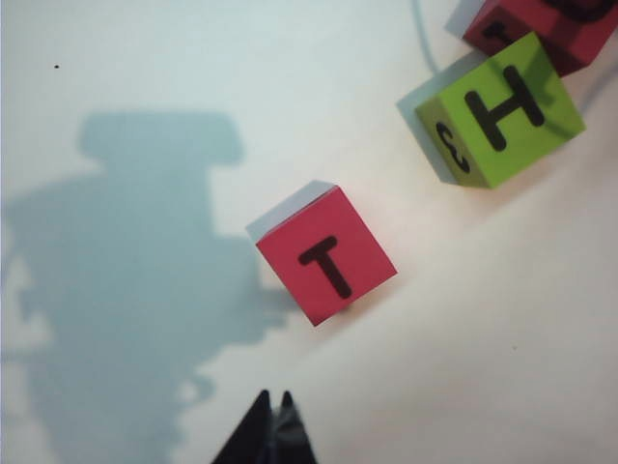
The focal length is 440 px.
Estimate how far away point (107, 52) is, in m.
0.25
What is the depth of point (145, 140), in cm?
25.5
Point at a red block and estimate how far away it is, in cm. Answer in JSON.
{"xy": [574, 29], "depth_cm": 20.2}
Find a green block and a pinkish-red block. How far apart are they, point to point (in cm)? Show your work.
Green block: pixel (509, 111), depth ~ 20.3 cm
Pinkish-red block: pixel (323, 251), depth ~ 21.2 cm
Difference across the image ~ 10.8 cm
Depth difference = 21.2 - 20.3 = 0.9 cm
Distance = sqrt(difference across the image**2 + depth difference**2) = sqrt(10.8**2 + 0.9**2) = 10.8 cm
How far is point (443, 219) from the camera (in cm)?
25.9
